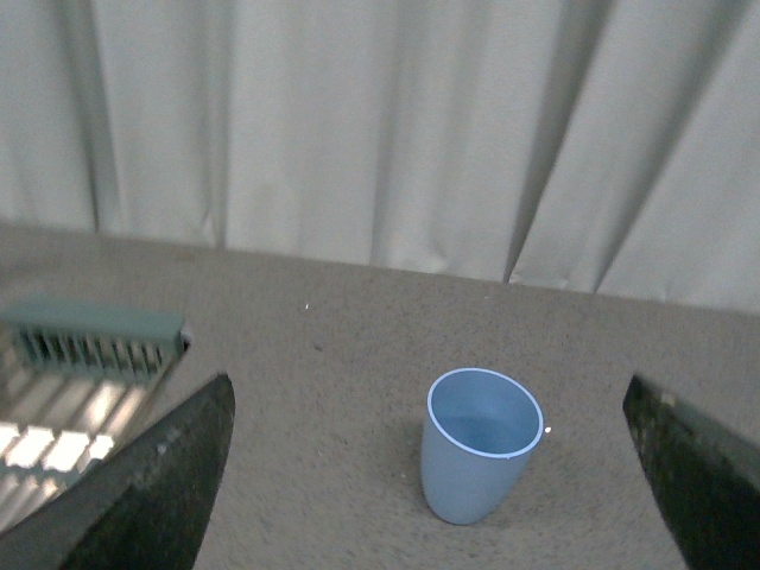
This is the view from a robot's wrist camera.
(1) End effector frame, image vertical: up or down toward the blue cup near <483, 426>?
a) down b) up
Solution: a) down
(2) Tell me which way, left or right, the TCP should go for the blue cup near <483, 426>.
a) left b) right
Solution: b) right
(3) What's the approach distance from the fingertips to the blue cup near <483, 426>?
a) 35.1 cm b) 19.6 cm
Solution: b) 19.6 cm
